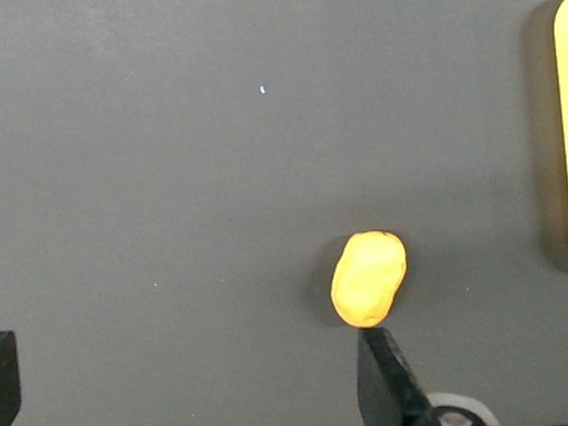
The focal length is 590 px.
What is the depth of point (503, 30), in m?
0.54
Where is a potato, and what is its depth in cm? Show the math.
Position in the image: (367, 278)
Opposite edges: (347, 322), (387, 232)
Size in pixels = √((387 − 347)² + (322 − 232)²) = 98 px
Actual size ≈ 9.1 cm
Distance from the camera = focal length × actual size ÷ size in pixels = 590 × 9.1 ÷ 98 = 54.8 cm
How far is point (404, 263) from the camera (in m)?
0.55
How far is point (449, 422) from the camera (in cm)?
10.6
